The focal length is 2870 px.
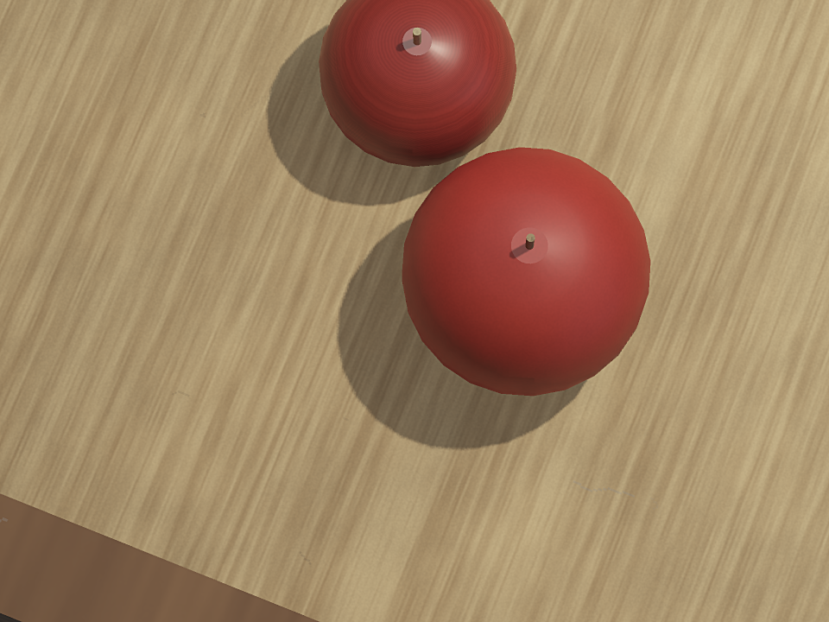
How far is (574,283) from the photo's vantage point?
2.763 ft

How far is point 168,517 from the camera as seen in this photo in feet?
2.941

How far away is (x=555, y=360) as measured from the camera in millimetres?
851

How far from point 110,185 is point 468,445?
0.142 meters

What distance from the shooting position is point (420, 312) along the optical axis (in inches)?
33.90

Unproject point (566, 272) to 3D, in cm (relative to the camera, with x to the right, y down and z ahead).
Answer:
(4.5, -1.1, 84.2)

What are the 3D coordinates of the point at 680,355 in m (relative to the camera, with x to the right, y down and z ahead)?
(0.084, 0.014, 0.906)

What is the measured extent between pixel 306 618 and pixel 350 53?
1.242 ft

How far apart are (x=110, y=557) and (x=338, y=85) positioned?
1.231 ft

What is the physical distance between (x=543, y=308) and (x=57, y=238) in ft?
0.557

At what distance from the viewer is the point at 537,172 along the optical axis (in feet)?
2.799

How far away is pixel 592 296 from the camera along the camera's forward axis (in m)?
0.845

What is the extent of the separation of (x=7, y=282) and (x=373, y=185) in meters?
0.120

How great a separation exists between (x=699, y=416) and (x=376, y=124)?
0.453ft

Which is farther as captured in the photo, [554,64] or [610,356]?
[554,64]

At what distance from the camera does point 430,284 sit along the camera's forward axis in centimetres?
85.3

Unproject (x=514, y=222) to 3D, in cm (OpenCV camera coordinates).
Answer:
(2.9, -2.6, 84.4)

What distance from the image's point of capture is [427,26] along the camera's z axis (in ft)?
2.853

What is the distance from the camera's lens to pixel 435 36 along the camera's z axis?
869 millimetres
